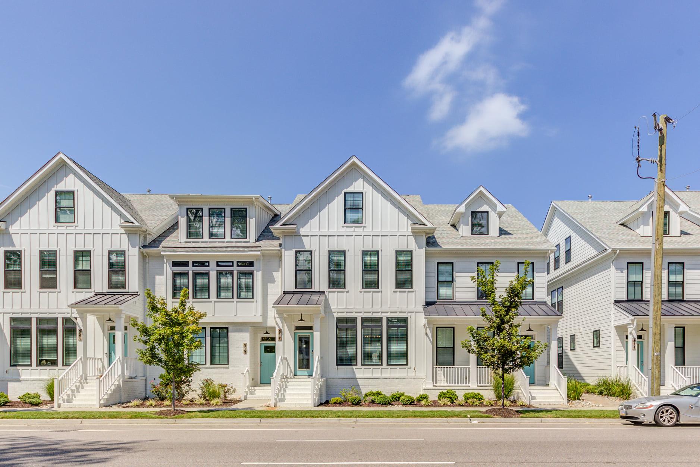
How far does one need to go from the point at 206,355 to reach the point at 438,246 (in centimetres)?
1172

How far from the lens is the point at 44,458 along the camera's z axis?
1118 centimetres

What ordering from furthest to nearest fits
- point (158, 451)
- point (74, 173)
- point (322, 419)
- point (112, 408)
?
point (74, 173)
point (112, 408)
point (322, 419)
point (158, 451)

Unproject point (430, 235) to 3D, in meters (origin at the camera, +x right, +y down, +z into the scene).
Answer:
(3.85, 0.11, 25.89)

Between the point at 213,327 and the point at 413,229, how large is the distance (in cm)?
1013

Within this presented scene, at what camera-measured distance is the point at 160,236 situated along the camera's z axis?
2612cm

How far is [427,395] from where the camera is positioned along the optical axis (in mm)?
22156

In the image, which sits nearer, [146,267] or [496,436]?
[496,436]

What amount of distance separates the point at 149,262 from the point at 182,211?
2.79 meters

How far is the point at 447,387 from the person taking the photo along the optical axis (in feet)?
74.9

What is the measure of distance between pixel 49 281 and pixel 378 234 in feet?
49.4

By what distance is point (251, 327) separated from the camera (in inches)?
965

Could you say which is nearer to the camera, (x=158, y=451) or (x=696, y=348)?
(x=158, y=451)

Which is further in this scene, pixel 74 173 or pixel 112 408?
pixel 74 173

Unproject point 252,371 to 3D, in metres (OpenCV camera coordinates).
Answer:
(-4.40, 6.22, 24.28)

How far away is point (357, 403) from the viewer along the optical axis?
71.6ft

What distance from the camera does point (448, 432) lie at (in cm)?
1473

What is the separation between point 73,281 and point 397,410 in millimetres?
15659

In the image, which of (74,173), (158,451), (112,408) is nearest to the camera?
(158,451)

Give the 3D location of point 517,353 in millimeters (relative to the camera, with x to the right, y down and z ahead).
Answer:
(5706, 4080, 18359)

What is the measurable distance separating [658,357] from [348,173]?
14.2m

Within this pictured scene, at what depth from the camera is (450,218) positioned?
89.1 ft

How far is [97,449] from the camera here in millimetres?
12266
